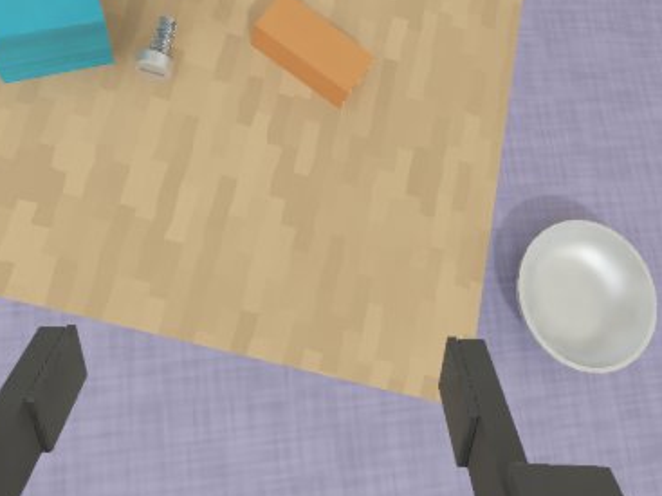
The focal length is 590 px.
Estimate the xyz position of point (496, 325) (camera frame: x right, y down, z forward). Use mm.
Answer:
(105, 49, 386)

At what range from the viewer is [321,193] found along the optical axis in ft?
1.23

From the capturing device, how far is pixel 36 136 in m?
0.34

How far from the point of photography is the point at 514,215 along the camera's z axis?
0.41 m

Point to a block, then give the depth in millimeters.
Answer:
(311, 49), 368 millimeters

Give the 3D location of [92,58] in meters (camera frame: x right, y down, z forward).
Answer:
(-0.144, -0.114, 0.345)

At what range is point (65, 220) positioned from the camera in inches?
13.13

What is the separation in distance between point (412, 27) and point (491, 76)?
0.07 meters

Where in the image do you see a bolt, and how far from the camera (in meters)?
(156, 58), 0.343 meters

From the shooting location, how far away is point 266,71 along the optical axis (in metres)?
0.38

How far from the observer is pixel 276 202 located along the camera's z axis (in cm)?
36.7

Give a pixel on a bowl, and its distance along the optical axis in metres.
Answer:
[587, 296], 0.402 metres

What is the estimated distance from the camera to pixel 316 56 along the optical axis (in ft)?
1.21

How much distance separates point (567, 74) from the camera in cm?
44.0
